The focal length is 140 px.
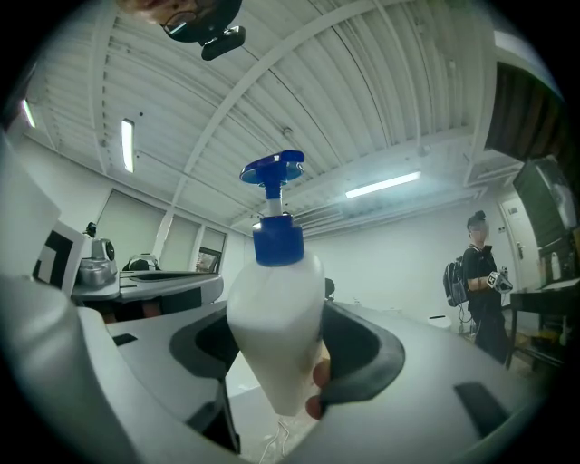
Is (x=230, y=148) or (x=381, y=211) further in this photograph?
(x=381, y=211)

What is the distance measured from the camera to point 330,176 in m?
1.98

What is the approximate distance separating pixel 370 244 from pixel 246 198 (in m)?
2.90

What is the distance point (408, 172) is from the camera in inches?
55.70

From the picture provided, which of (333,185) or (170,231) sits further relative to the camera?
(170,231)

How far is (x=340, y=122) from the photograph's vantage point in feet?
4.25

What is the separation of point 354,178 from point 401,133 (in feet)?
3.25

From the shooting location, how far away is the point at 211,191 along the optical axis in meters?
2.61

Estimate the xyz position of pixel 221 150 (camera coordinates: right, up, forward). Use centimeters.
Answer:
(-98.3, 121.4, 172.5)

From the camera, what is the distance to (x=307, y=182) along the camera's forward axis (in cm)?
224.9

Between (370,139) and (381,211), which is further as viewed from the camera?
(381,211)

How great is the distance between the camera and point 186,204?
2939mm

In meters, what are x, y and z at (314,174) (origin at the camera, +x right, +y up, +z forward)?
(0.418, 0.964, 2.121)

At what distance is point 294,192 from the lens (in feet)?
7.84

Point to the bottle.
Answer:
(275, 325)

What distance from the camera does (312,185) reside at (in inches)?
85.42

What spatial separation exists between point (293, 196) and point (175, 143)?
2.11m

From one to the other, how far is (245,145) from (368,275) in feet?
10.73
